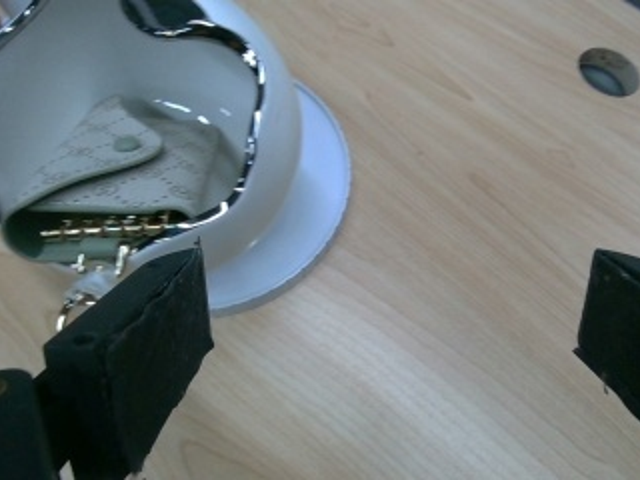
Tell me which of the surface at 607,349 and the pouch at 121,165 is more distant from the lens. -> The farther one is the pouch at 121,165.
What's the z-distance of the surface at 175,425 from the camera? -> 213 mm from the camera.
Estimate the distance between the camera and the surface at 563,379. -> I'd estimate 224 mm.
